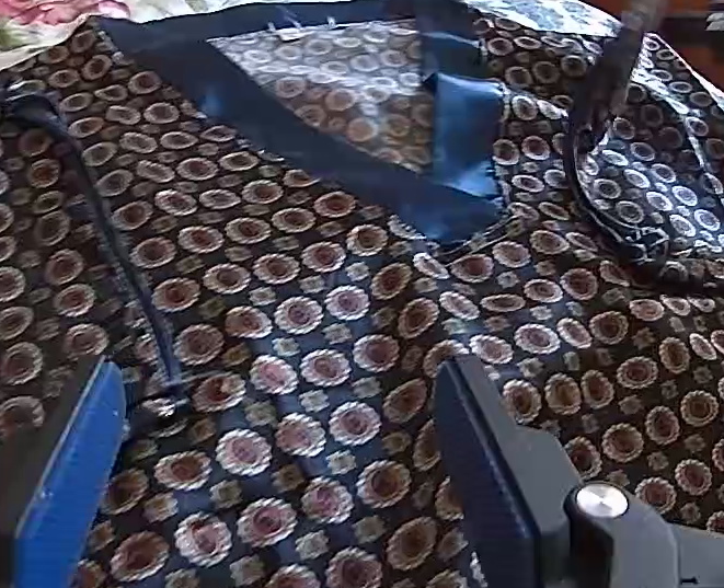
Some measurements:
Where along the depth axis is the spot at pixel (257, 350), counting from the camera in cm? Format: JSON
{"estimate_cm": 22.7}
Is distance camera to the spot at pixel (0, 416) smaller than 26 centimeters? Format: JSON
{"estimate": true}
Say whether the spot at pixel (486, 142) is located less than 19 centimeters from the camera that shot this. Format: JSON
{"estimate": false}
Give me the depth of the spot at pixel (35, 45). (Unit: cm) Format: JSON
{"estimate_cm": 86.6}
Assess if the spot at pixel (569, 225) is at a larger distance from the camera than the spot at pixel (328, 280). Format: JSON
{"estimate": true}
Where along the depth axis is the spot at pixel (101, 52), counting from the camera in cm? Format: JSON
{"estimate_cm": 32.8}
